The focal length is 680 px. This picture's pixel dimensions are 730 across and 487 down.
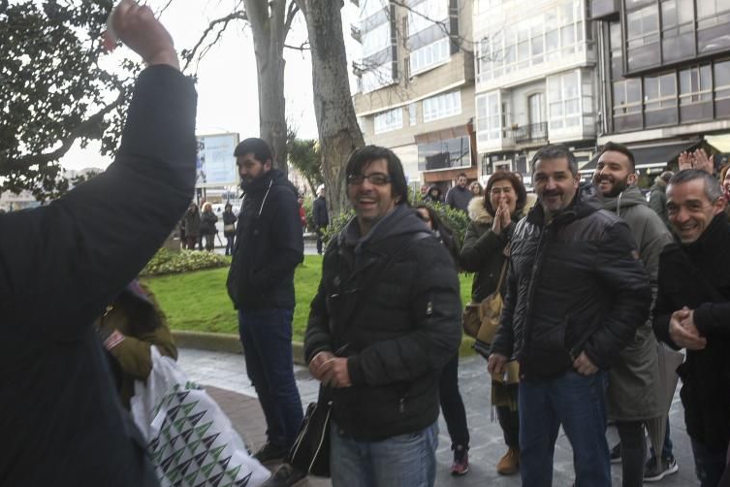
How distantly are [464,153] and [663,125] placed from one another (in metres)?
18.7

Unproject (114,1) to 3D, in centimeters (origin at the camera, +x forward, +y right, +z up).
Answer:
(447, -166, 161)

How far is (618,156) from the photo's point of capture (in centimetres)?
465

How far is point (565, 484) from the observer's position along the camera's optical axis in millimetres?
4231

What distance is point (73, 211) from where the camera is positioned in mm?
1226

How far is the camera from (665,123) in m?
32.4

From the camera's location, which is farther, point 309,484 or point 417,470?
point 309,484

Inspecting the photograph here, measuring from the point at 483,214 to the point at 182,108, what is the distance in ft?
12.2

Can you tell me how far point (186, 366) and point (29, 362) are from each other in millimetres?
6985

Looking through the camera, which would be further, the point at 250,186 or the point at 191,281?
the point at 191,281

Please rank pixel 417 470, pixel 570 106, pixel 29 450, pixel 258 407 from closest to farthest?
pixel 29 450
pixel 417 470
pixel 258 407
pixel 570 106

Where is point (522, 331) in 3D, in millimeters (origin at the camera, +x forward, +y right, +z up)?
(3441, 795, -442)

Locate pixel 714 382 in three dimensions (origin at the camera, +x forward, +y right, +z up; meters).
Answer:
(3.00, 1.55, -0.61)

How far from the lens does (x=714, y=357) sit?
9.84 feet

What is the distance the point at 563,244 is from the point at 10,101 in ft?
11.2

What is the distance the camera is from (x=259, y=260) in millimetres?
4442

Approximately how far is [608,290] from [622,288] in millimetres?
96

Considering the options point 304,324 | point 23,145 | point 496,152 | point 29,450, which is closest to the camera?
point 29,450

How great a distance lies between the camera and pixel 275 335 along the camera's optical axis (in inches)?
178

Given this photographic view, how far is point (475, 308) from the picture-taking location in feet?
14.6

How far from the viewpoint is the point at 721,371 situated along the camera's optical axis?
2.99 meters

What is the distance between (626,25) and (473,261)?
33.3 meters

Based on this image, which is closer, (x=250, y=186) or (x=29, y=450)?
(x=29, y=450)
